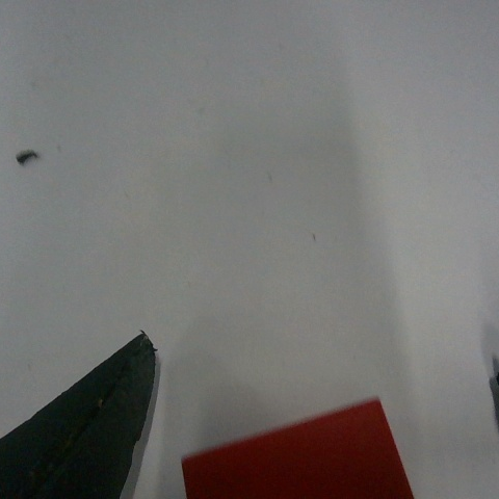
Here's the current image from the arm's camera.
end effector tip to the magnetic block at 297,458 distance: 3 cm.
